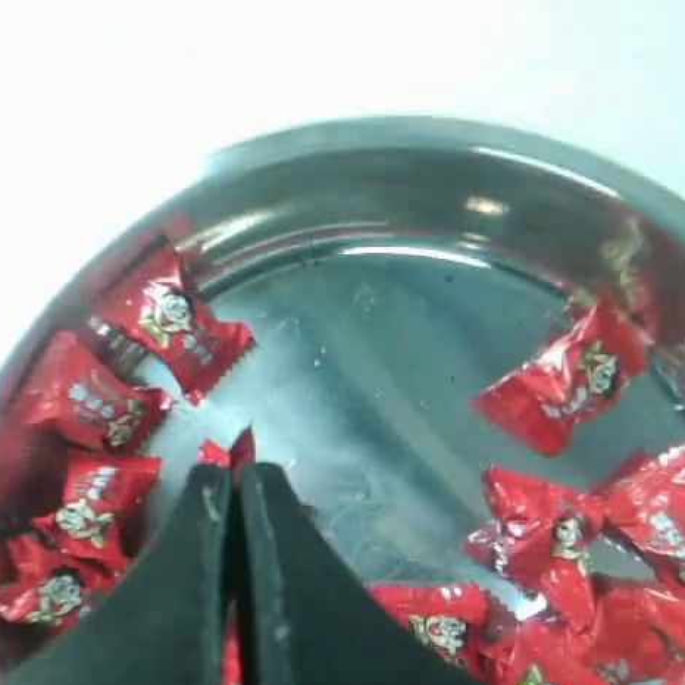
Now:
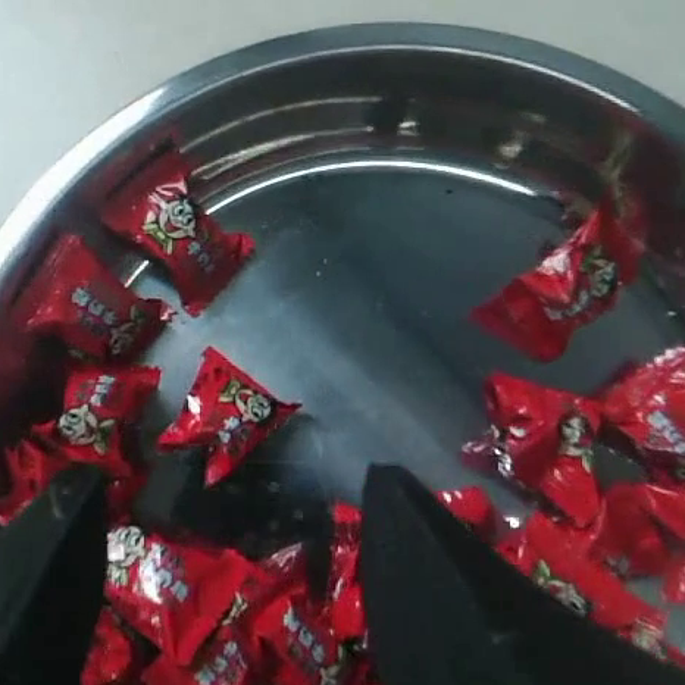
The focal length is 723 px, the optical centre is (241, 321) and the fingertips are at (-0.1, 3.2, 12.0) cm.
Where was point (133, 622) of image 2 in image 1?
out of view
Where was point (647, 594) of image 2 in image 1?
out of view
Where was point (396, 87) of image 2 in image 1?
[391, 177]
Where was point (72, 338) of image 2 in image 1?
[70, 432]
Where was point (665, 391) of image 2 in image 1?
[668, 492]
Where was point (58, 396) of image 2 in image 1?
[56, 489]
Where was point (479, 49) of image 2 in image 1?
[474, 144]
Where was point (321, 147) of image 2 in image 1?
[318, 234]
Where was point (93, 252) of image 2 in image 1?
[89, 347]
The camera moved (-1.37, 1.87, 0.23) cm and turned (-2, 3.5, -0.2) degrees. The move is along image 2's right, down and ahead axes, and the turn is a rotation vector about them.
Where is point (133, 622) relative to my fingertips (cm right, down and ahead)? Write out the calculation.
In image 1: out of view, so can't triangulate
Depth by eye ≈ 17.9 cm
Right of the camera = (x - centre x) · depth / focal length = (133 - 241) · 17.9 / 723 = -2.7 cm
Down from the camera = (y - centre y) · depth / focal length = (622 - 321) · 17.9 / 723 = 7.5 cm
Offset = (right, down, depth) - fingertips = (-2.7, 7.5, 17.9) - (-0.1, 3.2, 12.0) = (-2.6, 4.3, 5.9) cm
If I closed now, would that point be between the fingertips? no
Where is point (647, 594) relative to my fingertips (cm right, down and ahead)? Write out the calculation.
In image 1: out of view, so can't triangulate
Depth by eye ≈ 18.1 cm
Right of the camera ≈ 10.0 cm
Down from the camera ≈ 6.8 cm
Offset = (right, down, depth) - fingertips = (10.0, 6.8, 18.1) - (-0.1, 3.2, 12.0) = (10.1, 3.6, 6.1) cm
If I closed now, would that point be between the fingertips? no
